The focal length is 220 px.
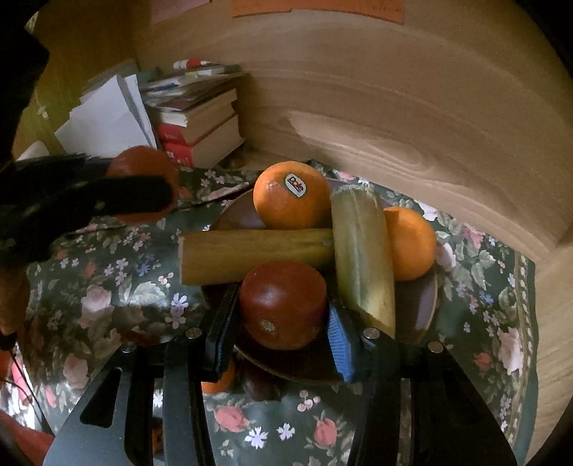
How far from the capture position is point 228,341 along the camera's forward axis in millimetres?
81

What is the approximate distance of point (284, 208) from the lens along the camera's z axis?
157mm

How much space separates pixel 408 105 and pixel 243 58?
208 millimetres

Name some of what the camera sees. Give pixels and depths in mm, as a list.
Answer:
- floral cloth (107,280): 169 mm
- plate (426,308): 136 mm
- dark red fruit (283,305): 94 mm

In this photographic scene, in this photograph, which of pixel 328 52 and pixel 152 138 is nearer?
pixel 328 52

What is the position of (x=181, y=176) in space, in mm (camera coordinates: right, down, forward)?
(-116, -72, 232)

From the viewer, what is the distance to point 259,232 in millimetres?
141

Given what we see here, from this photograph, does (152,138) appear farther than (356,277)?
Yes

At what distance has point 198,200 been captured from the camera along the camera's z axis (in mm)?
225

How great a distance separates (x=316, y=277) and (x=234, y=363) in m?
0.08

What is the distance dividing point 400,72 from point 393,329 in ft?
0.74

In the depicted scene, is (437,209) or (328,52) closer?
(328,52)

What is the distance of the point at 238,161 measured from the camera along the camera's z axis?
29.7 centimetres

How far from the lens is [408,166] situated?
0.720 feet

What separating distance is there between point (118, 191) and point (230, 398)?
14.0cm

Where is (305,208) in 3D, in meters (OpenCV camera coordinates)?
(0.017, -0.021, 0.157)

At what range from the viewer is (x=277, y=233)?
145mm

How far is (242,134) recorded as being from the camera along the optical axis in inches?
12.31
